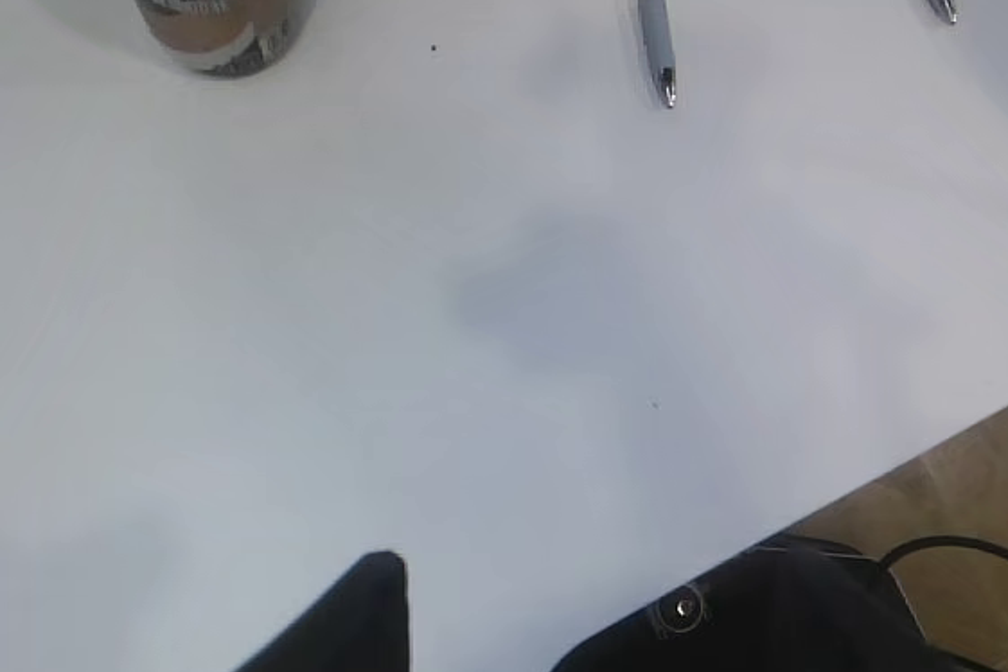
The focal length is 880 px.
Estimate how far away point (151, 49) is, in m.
0.358
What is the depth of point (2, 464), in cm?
31.8
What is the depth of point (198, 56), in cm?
34.0
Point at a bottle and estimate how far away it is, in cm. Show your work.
Location: (225, 27)
Endpoints: (150, 27), (297, 27)
Span in pixels = 297 − 150 = 147 px
Actual span ≈ 5.6 cm
Depth = focal length × actual span ÷ span in pixels = 880 × 5.6 ÷ 147 = 33.5 cm
